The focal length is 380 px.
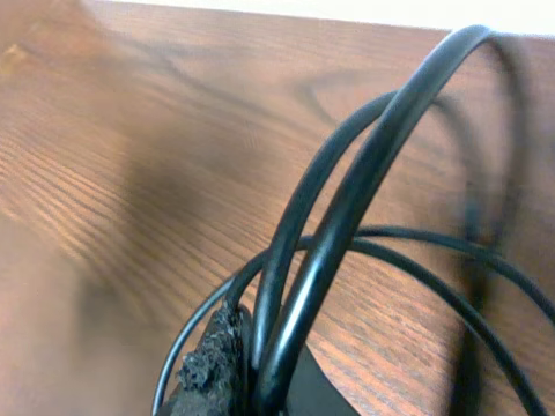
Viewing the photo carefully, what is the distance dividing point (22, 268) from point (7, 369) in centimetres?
9.5

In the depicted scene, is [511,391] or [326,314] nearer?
[511,391]

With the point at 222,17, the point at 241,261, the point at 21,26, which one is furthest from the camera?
the point at 21,26

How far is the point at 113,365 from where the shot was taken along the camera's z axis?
0.280 metres

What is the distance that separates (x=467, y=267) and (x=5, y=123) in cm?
56.9

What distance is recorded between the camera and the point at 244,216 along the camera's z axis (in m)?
0.307

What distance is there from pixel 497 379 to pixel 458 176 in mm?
128

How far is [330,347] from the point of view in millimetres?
245

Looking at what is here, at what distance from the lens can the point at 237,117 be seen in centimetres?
35.8

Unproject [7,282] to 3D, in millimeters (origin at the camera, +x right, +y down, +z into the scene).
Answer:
(-272, 76, 350)

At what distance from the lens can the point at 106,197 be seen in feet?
1.185

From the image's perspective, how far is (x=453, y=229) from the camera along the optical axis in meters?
0.257

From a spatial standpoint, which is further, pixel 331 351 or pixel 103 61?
pixel 103 61

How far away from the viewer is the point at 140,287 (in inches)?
11.99

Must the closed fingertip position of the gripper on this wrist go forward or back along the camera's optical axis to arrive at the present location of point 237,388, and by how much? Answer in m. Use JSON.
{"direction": "back", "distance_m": 0.031}

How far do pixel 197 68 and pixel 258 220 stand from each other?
209 mm

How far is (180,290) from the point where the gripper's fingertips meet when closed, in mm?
211

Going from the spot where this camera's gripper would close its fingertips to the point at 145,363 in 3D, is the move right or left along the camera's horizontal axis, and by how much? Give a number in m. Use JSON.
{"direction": "left", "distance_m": 0.090}

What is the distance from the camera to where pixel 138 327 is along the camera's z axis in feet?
0.948

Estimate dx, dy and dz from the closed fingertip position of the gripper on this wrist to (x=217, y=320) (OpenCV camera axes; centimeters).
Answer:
(-0.4, -0.8, -0.6)

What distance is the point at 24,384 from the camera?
294 mm

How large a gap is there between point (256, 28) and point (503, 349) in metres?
0.365

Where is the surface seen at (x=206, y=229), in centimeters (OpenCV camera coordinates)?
(-6.0, 1.8, 31.1)

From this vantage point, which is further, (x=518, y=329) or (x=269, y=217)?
(x=269, y=217)

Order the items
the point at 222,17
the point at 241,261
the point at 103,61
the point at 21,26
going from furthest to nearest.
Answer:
the point at 21,26, the point at 103,61, the point at 222,17, the point at 241,261

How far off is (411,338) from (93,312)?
249 mm

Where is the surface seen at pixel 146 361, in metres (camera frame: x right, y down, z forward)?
(-0.099, 0.116, 0.275)
